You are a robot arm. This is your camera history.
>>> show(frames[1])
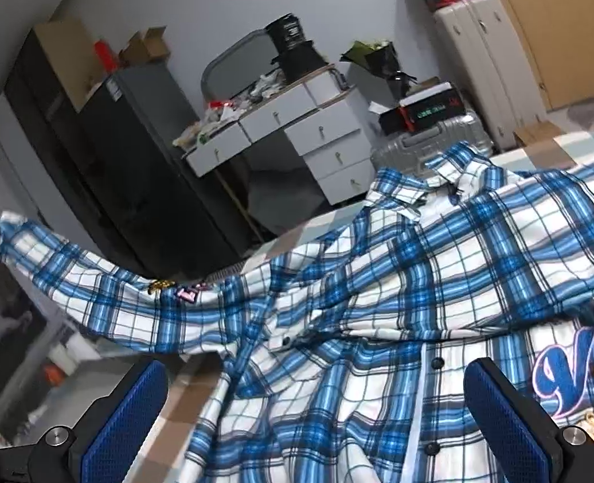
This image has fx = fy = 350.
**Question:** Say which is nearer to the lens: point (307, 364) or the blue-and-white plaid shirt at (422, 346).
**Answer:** the blue-and-white plaid shirt at (422, 346)

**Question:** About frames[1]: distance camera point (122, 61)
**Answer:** about 191.4 centimeters

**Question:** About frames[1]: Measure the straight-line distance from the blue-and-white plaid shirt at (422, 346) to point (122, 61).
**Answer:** about 242.3 centimeters

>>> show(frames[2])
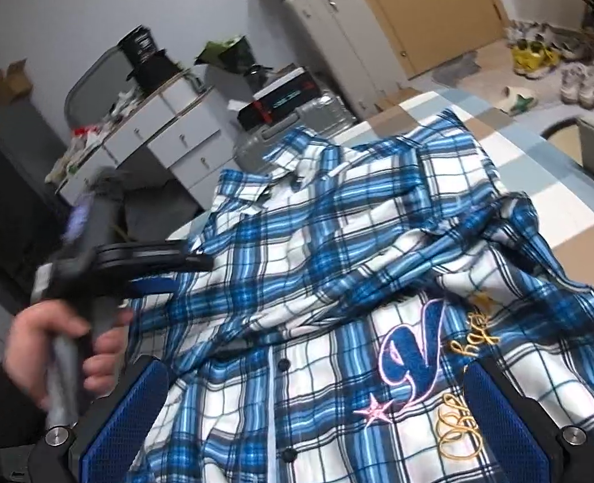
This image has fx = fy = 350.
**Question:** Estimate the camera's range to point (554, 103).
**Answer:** about 92.1 centimeters

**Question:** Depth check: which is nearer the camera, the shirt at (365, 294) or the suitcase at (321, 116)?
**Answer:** the shirt

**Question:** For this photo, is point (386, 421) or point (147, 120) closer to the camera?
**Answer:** point (386, 421)

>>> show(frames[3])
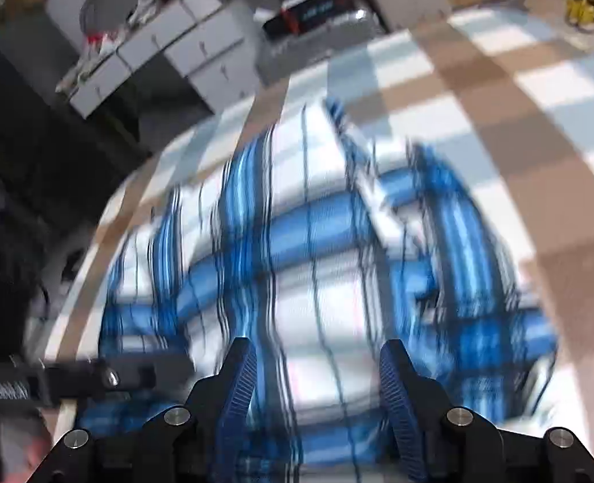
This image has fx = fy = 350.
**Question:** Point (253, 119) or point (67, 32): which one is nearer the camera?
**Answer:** point (253, 119)

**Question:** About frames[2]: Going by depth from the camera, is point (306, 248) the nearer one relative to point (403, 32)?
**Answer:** yes

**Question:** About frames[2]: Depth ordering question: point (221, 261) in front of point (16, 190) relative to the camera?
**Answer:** yes

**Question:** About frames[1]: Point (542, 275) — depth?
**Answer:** about 25.5 centimeters

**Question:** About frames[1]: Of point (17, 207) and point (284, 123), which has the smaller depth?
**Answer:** point (284, 123)

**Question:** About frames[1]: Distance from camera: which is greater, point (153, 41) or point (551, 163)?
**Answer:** point (153, 41)

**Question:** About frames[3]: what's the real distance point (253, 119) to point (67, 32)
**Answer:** about 194.2 centimeters

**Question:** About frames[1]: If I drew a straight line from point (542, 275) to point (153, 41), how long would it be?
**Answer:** about 238.3 centimeters

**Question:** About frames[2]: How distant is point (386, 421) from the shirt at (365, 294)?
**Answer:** about 9.9 centimeters

